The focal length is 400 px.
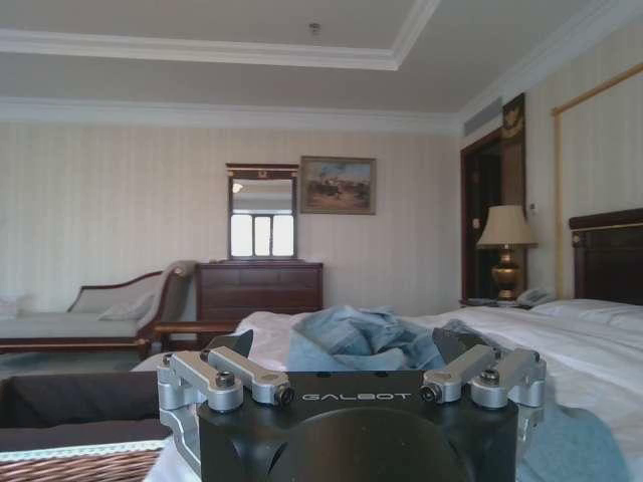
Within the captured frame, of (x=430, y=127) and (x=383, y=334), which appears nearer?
(x=383, y=334)

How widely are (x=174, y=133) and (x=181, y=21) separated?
140.1cm

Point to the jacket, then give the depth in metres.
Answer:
[361, 335], 0.787 metres

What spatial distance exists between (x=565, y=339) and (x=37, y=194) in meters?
4.48

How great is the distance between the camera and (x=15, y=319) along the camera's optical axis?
3210mm

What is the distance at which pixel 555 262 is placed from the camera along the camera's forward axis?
2822 mm

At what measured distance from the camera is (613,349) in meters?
1.15

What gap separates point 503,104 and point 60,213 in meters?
4.28

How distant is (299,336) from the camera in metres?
0.71

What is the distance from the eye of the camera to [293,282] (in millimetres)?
3651

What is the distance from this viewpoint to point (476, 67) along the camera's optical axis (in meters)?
3.28

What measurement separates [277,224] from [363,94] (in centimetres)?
152.6

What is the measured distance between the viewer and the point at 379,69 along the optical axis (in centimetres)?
329.1

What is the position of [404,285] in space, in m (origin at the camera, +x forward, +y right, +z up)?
(4.258, 0.874, -0.431)

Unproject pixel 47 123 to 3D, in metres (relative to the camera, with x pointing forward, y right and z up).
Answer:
(3.872, -2.710, 1.207)

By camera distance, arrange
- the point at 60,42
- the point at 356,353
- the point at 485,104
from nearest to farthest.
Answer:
the point at 356,353, the point at 60,42, the point at 485,104

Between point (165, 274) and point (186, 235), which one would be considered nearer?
point (165, 274)

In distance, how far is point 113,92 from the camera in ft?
12.01
